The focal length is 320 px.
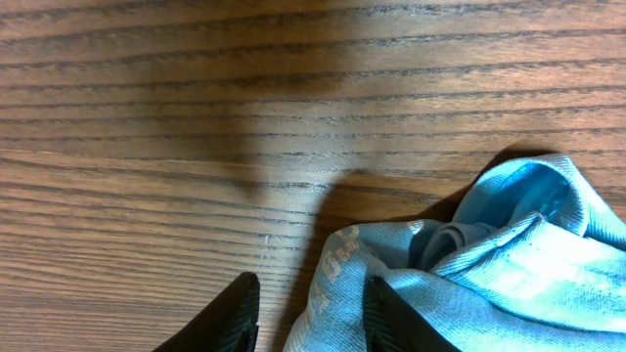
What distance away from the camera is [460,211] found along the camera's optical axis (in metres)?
0.107

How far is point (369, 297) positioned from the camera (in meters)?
0.088

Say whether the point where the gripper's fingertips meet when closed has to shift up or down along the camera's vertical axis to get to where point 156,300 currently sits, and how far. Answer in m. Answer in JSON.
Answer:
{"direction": "down", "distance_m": 0.021}

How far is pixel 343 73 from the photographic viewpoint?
88mm

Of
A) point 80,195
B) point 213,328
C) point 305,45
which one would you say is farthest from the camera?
point 80,195

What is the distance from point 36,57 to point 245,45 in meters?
0.058

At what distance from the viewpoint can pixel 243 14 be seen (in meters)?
0.080

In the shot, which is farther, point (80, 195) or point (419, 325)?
point (80, 195)

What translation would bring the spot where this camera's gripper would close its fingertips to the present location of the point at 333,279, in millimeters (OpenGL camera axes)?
(7, 0, -8)

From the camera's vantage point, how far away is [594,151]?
0.099 m

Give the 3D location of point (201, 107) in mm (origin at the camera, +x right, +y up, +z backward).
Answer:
(-33, 21, -93)

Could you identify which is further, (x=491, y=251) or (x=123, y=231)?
(x=123, y=231)

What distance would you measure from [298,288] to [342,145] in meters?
0.068

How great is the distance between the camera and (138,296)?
137mm

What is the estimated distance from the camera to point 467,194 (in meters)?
0.106

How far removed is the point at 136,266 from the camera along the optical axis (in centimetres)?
12.8

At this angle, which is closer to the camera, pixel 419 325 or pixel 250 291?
pixel 419 325

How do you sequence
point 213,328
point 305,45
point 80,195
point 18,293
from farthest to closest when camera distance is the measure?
point 18,293, point 80,195, point 305,45, point 213,328

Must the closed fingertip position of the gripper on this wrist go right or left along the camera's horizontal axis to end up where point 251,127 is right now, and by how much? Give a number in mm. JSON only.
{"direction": "left", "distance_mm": 18}

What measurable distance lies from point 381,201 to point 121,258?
0.104 m

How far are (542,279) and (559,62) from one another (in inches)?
2.53

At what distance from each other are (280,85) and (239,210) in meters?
0.047

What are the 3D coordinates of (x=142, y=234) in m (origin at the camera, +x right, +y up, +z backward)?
(-0.065, -0.021, -0.119)

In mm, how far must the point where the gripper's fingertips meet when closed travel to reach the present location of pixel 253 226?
34

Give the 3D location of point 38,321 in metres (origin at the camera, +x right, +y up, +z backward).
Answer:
(-0.129, -0.067, -0.147)

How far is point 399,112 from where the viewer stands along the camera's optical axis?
93mm

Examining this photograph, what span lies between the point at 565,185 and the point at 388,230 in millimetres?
55
